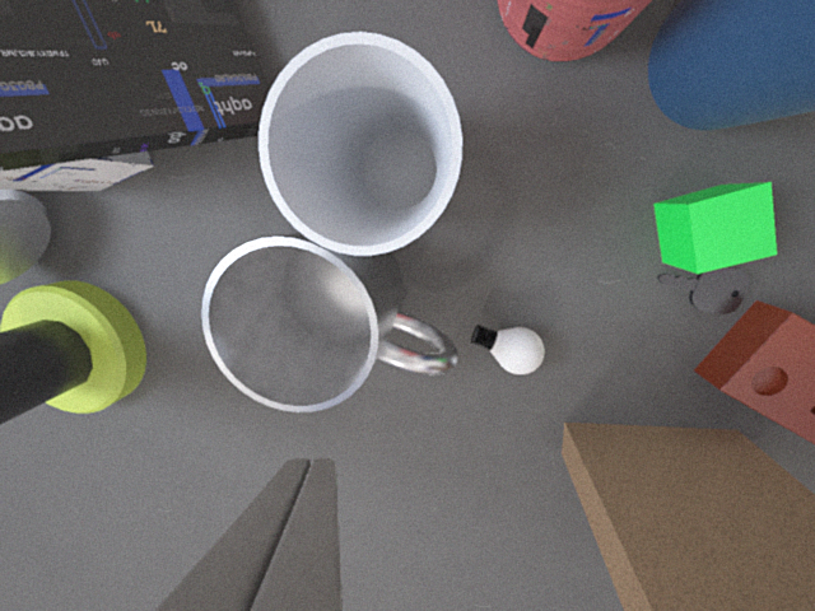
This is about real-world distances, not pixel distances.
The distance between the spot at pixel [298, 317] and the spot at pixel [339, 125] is 5 inches.
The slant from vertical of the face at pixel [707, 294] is 90°.
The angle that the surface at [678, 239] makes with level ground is 90°.
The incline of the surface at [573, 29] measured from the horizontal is 90°.
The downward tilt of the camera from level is 73°.
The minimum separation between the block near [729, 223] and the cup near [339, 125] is 4 inches.
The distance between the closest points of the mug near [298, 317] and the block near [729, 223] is 5 inches.
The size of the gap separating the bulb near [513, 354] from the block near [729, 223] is 3 inches.
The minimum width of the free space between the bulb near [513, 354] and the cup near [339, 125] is 3 inches.
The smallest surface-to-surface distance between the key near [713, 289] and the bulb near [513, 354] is 3 inches.
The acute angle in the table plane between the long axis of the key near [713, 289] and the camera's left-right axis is 11°.
